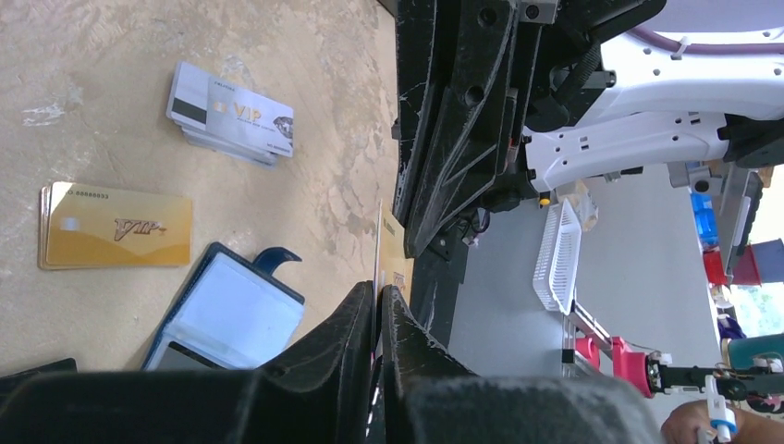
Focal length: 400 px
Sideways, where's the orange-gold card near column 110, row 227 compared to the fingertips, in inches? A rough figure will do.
left: 8 in
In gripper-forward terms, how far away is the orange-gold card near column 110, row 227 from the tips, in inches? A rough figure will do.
4 in
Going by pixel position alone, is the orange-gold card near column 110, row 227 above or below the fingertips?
above
